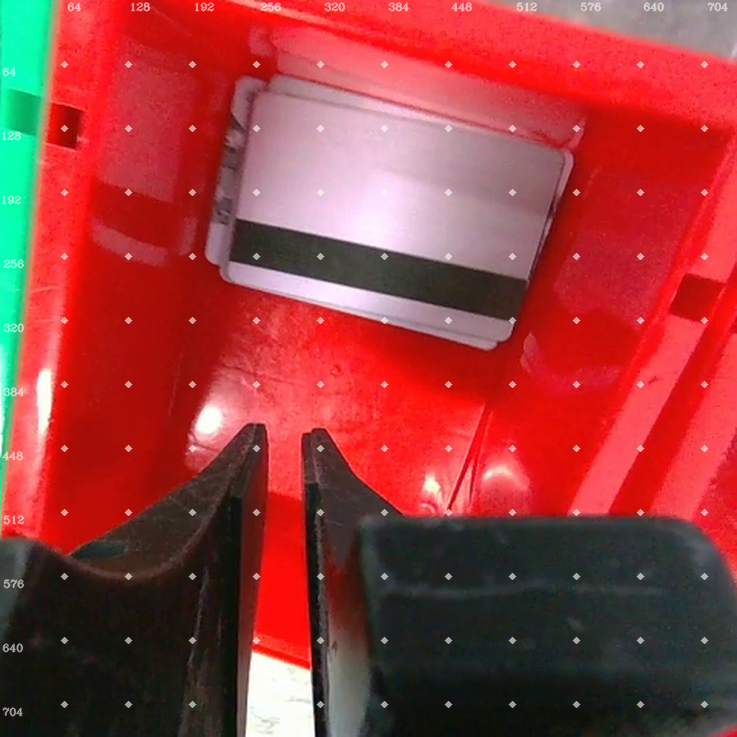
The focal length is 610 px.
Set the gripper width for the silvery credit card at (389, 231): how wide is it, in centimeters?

~5.9 centimeters.

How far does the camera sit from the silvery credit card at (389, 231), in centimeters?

~17.4 centimeters.

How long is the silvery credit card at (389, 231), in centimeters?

~9.1 centimeters.

